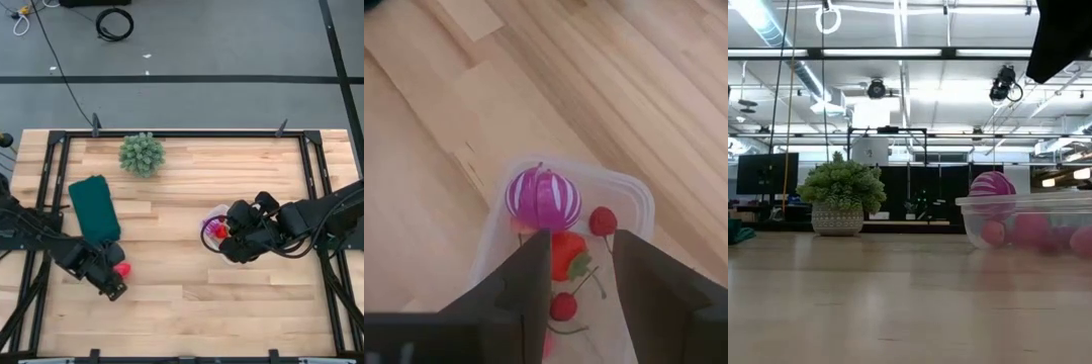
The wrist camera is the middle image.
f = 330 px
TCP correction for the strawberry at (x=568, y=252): 0.0 in left, 3.3 in down.
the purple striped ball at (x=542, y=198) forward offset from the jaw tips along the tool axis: 4.3 in.
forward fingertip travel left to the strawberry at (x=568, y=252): 5.0 in.
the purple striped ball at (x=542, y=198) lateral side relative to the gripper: Left.
